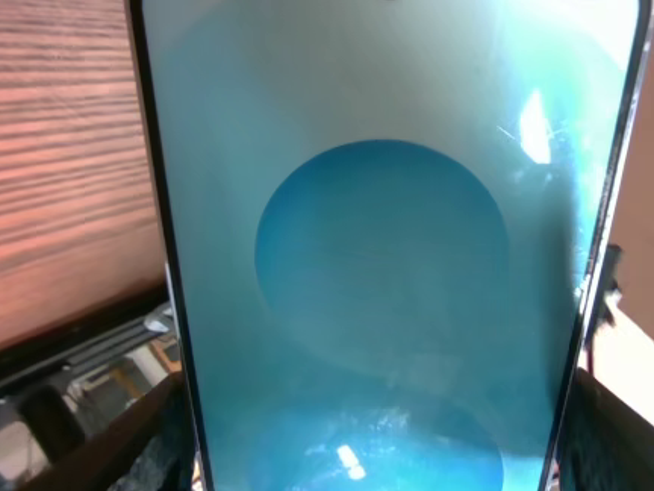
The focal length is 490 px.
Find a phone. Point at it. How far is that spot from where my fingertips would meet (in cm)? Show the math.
Where the fingertips would meet: pixel (372, 396), depth: about 9.5 cm
Phone: pixel (391, 90), depth: about 7.2 cm
Ahead = object depth - fingertip depth = 7.2 - 9.5 = -2.3 cm
Right of the fingertips: about 0.3 cm
Down from the fingertips: about -5.3 cm
Straight-line distance = sqrt(ahead^2 + right^2 + down^2) = sqrt((-2.3)^2 + 0.3^2 + (-5.3)^2) = 5.8 cm
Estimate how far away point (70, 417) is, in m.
0.339
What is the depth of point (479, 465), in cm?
9.5
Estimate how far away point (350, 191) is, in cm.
7.7
